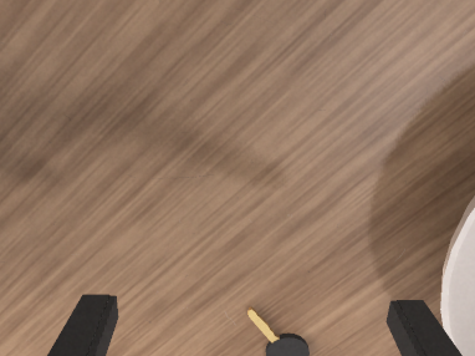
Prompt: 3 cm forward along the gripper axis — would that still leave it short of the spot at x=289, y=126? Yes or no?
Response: yes

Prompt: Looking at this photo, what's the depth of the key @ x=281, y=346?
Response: around 22.9 cm

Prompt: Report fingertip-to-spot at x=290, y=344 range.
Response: around 11.1 cm

